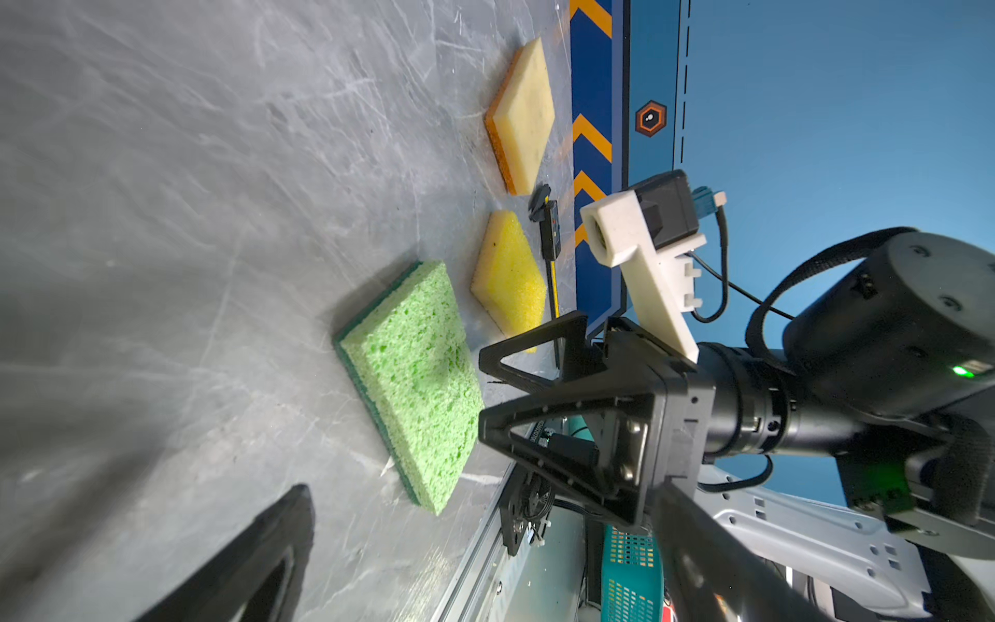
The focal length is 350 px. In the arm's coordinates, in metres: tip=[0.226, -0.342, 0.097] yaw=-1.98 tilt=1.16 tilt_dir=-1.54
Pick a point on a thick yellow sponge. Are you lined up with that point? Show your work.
Thick yellow sponge: pixel (520, 115)
Spot straight below the gripper: (278, 446)
Gap right in the image ≈ 0.189 m
Gap up in the image ≈ 0.181 m
Image right, in the arm's axes = (cos(yaw), sin(yaw)) = (cos(-1.98), sin(-1.98)) = (-0.398, -0.917)
Image up, in the arm's axes = (-sin(yaw), cos(yaw)) = (0.917, -0.398)
Move = gap right × image right + gap up × image up = 0.189 × (-0.398, -0.917) + 0.181 × (0.917, -0.398) = (0.091, -0.245) m
New position = tip + move = (0.226, -0.342) + (0.091, -0.245) = (0.317, -0.587) m
Length of the move = √(0.091² + (-0.245)²) = 0.261 m
Lined up (within 0.02 m)? 0.261 ≥ 0.02, so no
